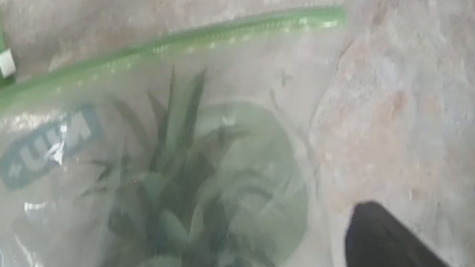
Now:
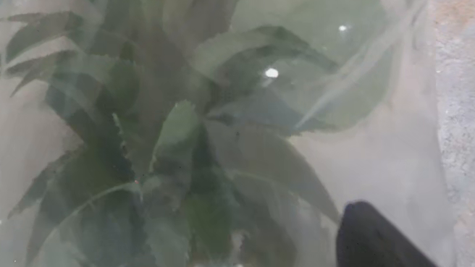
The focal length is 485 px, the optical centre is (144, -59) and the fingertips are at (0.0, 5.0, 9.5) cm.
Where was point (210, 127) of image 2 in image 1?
[215, 231]
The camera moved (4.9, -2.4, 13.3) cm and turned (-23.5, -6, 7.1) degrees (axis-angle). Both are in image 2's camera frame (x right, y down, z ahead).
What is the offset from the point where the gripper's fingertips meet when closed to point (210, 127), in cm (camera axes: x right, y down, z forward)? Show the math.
Match in image 1: (215, 231)
Lens distortion: small, but non-square pixels can throw off triangulation
Estimated depth ≈ 14.7 cm
Right of the camera ≈ 2.0 cm
Down from the camera ≈ 5.3 cm
Offset = (right, down, depth) − fingertips = (2.0, 5.3, 14.7) − (0.0, 5.0, 9.5) = (2.0, 0.3, 5.2) cm
Is that point where the fingertips would close? no
